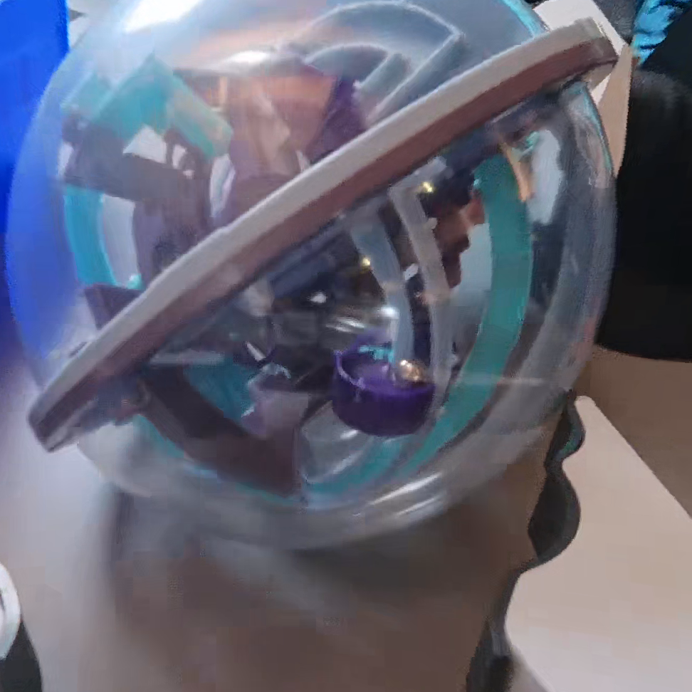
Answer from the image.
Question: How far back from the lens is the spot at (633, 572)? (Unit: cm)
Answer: ~8.2 cm

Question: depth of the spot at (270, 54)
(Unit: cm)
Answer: ~11.2 cm

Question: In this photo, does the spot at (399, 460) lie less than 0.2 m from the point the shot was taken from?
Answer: yes

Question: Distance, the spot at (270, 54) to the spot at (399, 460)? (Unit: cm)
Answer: ~7.9 cm

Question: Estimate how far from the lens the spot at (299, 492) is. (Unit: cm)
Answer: ~11.2 cm

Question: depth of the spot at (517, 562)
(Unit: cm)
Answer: ~21.4 cm

